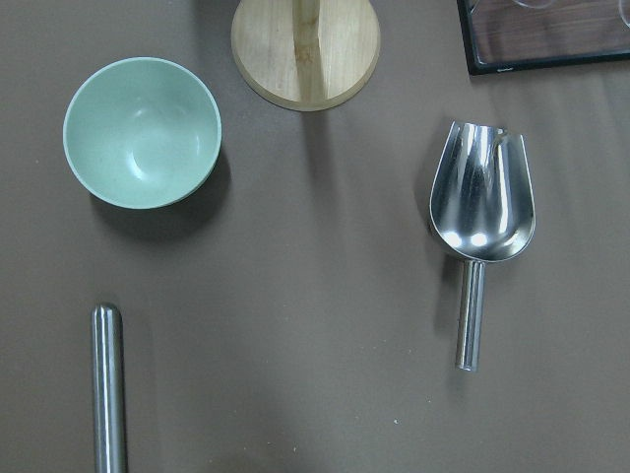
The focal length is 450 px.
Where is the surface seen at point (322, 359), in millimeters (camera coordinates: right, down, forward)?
(6, 118, 432)

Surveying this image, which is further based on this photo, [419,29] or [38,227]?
[419,29]

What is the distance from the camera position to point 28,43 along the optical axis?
1.490 feet

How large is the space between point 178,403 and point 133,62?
0.311m

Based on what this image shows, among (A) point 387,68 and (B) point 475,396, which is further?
(A) point 387,68

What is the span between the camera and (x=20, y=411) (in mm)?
416

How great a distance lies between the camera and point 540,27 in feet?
1.542

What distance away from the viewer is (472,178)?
0.436 m

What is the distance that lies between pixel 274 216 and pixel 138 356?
0.599 feet

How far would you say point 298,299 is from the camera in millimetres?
437

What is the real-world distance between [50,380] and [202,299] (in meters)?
0.156

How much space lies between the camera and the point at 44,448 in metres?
0.413

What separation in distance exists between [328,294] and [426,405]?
140mm

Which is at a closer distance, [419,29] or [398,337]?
[398,337]

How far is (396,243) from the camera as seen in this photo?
1.465ft

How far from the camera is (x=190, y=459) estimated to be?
0.417 m

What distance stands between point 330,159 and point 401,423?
26.2 centimetres

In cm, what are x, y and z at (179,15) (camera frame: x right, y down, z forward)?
(-13.9, -22.4, 46.3)

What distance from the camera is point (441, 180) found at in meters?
0.426

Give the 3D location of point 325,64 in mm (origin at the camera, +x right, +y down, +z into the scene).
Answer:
(9, -169, 452)

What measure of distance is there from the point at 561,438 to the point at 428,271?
201mm
